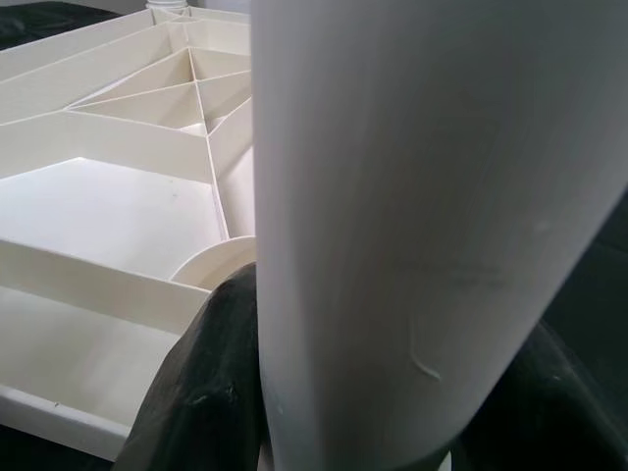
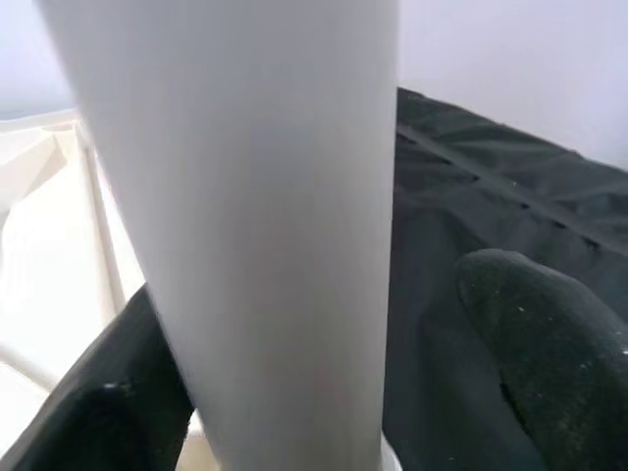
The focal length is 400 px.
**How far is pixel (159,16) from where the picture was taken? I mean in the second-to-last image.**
426 mm

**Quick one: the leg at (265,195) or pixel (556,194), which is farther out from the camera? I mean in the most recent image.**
Pixel (556,194)

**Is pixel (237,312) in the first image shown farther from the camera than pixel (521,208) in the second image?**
No

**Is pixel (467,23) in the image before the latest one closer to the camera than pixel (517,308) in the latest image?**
Yes

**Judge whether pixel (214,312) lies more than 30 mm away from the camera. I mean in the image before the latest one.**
Yes

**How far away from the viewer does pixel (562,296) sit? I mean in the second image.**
68 mm

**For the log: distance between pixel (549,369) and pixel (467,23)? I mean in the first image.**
49 mm

